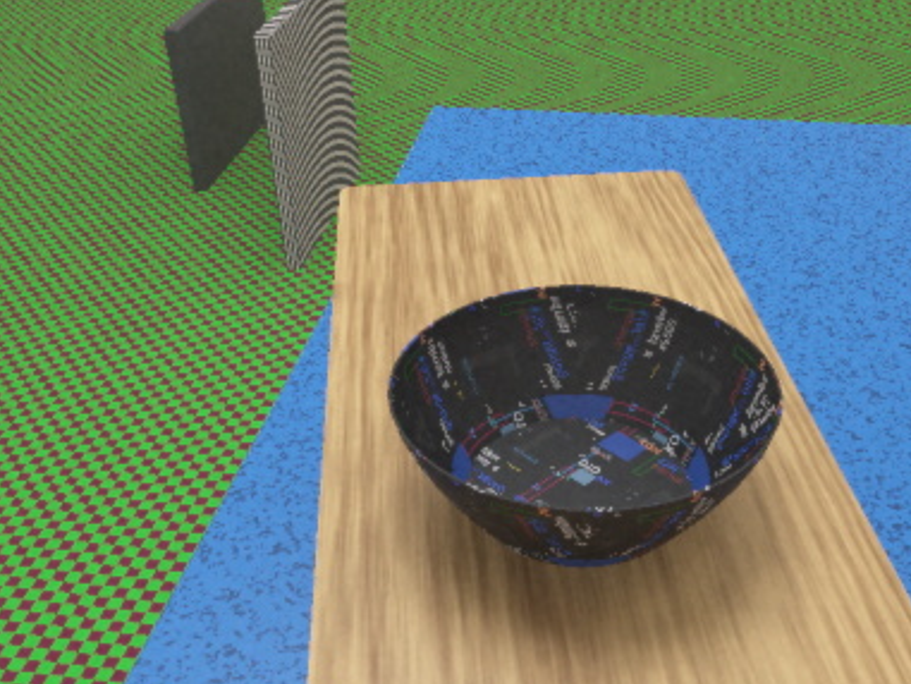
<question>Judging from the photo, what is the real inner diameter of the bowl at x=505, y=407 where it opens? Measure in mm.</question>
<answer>161</answer>
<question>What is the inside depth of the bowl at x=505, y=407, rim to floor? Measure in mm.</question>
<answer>56</answer>
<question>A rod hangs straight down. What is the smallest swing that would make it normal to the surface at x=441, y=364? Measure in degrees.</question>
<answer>65</answer>
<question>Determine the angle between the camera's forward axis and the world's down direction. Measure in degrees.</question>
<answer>58</answer>
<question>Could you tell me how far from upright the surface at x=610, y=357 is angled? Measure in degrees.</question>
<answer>30</answer>
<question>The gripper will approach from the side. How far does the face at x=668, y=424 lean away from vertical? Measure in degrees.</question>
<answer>35</answer>
